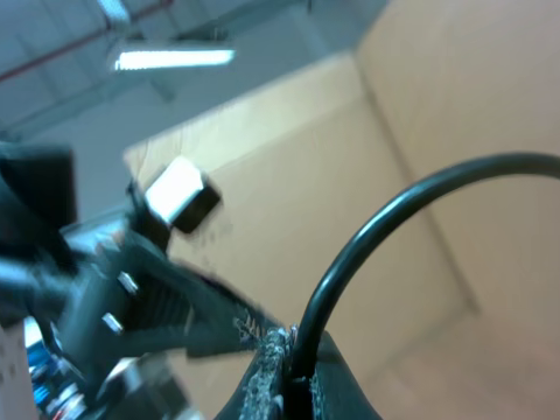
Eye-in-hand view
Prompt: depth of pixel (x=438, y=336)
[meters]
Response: 1.033 m.

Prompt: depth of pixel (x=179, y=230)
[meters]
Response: 0.282 m.

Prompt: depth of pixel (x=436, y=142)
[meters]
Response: 0.741 m.

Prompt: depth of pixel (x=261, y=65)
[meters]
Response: 3.171 m.

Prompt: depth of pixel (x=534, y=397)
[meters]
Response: 0.667 m.

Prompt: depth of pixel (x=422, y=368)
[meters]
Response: 0.943 m.

